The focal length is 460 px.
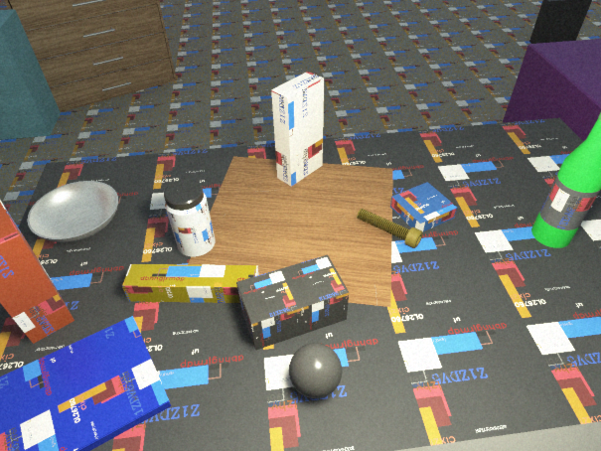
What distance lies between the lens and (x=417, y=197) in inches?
30.78

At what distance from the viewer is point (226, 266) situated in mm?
665

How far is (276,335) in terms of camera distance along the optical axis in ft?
1.977

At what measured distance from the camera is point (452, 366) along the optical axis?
589 millimetres

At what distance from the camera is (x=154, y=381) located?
56.6 centimetres

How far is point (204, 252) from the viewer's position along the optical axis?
2.372ft

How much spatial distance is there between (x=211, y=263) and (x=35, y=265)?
243 millimetres

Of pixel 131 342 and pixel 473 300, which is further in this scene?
pixel 473 300

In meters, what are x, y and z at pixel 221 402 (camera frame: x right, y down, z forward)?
(-0.097, 0.216, 0.560)

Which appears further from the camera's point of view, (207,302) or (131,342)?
(207,302)

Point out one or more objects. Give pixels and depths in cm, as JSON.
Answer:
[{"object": "ball", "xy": [315, 371], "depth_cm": 52.3}, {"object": "bolt", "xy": [391, 228], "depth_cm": 73.7}, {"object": "bowl", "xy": [74, 212], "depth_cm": 80.4}, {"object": "box", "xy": [423, 207], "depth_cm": 76.4}]

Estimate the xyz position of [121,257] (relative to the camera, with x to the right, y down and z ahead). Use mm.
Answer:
(-285, 51, 731)

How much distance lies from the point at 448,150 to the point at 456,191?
0.412 ft

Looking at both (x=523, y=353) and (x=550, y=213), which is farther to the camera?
(x=550, y=213)

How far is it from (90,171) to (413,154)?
2.076ft

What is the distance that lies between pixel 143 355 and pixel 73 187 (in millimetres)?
380

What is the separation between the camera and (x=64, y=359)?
591 millimetres

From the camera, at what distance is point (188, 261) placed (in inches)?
28.47
